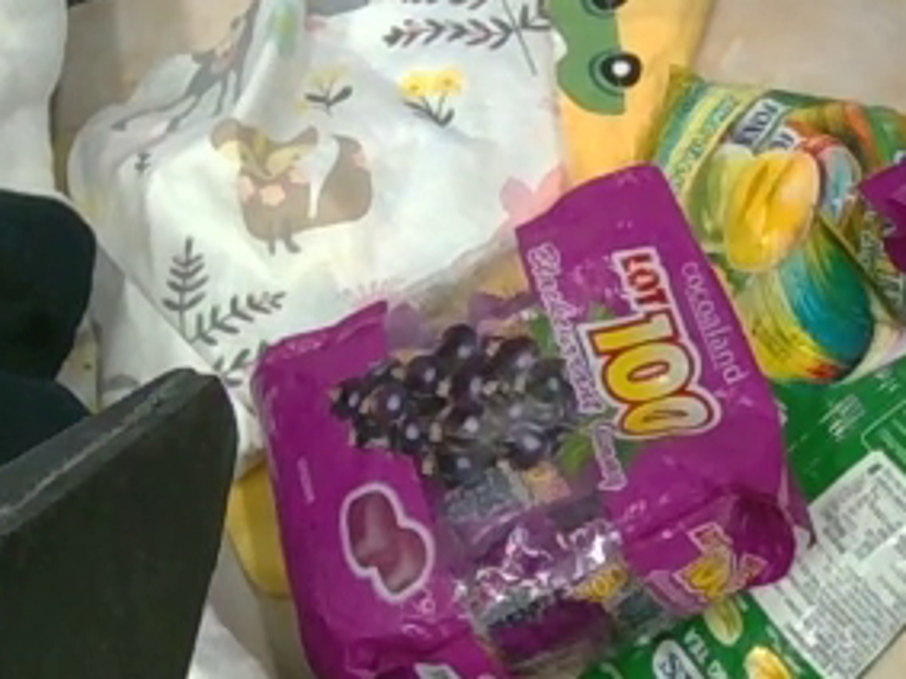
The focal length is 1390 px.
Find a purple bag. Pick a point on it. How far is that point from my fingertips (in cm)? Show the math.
Where the fingertips would meet: at (624, 404), depth ≈ 14.9 cm
Purple bag: at (520, 424), depth ≈ 41.9 cm
Forward = object depth - fingertip depth = 41.9 - 14.9 = 27.0 cm
Right of the fingertips ≈ -3.2 cm
Down from the fingertips ≈ 4.1 cm
Total distance = √(forward² + right² + down²) = √(27.0² + (-3.2)² + 4.1²) = 27.5 cm
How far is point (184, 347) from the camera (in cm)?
50.0
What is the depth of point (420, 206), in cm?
53.9
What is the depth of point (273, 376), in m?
0.457
